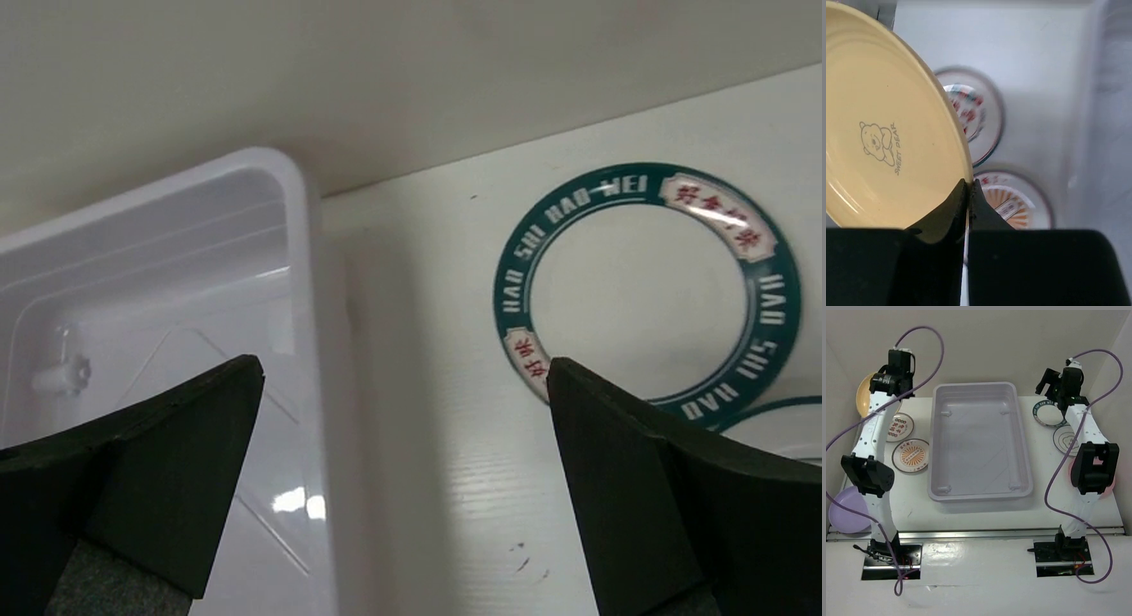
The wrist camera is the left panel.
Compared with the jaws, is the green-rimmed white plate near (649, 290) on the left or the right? Right
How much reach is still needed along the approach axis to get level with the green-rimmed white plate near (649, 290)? 14 centimetres
